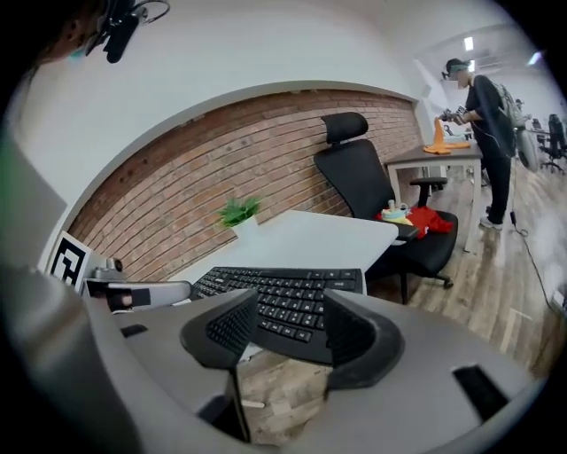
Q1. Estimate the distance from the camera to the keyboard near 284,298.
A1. 19.1 cm

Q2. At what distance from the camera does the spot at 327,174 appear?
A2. 68.7 cm

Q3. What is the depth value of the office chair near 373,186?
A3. 73.5 cm

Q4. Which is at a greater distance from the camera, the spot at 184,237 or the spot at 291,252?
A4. the spot at 184,237

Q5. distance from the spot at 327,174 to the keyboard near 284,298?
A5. 67.2 cm

